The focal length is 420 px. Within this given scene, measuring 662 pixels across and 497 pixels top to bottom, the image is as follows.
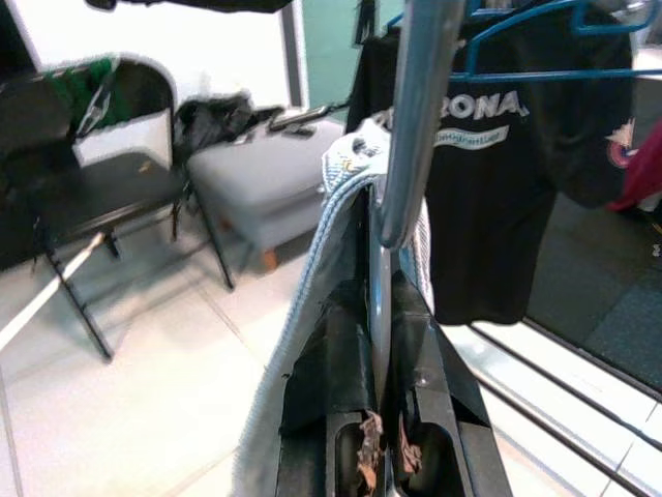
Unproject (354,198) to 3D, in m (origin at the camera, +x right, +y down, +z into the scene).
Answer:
(0.005, -0.009, 0.089)

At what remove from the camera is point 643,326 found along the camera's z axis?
105.2 centimetres

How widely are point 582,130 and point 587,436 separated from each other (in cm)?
65.4

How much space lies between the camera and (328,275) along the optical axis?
0.324 feet

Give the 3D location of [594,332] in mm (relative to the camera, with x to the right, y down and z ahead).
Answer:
(662, 227, 1048)

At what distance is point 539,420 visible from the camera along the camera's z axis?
0.88m

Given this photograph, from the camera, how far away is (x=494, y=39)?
1.617 ft

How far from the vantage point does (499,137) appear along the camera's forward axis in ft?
1.94

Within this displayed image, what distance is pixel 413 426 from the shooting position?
61 millimetres

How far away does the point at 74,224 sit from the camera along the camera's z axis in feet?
3.29

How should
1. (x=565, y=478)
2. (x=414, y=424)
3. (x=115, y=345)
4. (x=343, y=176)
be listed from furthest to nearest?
(x=115, y=345) > (x=565, y=478) > (x=343, y=176) > (x=414, y=424)

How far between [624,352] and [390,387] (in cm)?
117.3

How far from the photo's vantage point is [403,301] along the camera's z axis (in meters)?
0.08

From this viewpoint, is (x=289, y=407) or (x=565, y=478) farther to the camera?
(x=565, y=478)

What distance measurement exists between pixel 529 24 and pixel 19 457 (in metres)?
1.23

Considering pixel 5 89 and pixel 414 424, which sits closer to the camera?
pixel 414 424

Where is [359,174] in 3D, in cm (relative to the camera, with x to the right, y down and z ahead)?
(0.6, -1.4, 8.8)

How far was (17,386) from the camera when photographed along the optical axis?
1050 mm

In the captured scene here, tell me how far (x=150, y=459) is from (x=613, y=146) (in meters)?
1.00

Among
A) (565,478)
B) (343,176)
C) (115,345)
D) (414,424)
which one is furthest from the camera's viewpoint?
(115,345)

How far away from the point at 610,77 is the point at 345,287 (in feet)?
1.81

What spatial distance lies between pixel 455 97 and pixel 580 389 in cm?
74.5

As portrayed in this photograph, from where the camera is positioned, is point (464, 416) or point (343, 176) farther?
point (343, 176)
